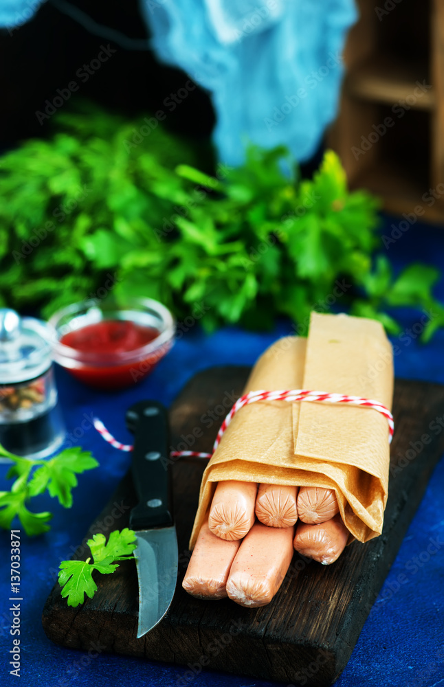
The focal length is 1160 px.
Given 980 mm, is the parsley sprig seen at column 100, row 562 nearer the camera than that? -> Yes
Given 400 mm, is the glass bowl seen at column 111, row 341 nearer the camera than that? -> No
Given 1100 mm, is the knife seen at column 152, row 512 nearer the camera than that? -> Yes
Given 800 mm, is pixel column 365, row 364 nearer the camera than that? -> Yes
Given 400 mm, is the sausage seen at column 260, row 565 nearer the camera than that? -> No
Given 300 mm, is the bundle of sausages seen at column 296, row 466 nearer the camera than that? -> No
